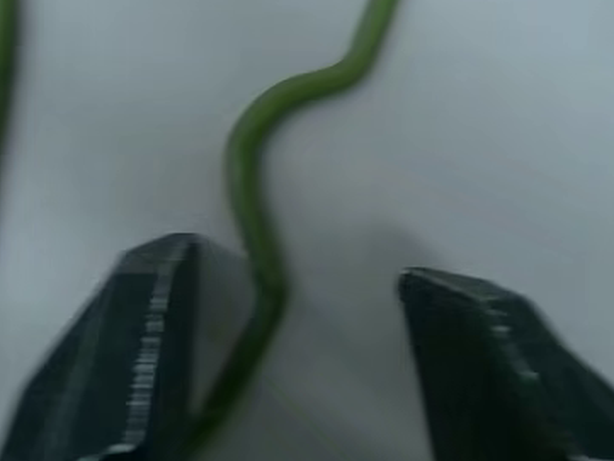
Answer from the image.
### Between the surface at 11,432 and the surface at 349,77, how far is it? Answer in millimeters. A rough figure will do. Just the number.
76

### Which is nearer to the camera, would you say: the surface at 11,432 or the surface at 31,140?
surface at 11,432

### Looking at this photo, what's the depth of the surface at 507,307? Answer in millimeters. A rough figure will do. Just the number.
80

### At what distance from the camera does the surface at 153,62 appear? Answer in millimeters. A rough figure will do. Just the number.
102

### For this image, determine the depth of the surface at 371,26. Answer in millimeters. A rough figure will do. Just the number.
114

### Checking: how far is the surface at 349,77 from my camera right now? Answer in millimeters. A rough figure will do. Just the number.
112

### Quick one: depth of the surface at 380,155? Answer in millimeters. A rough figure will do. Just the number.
111

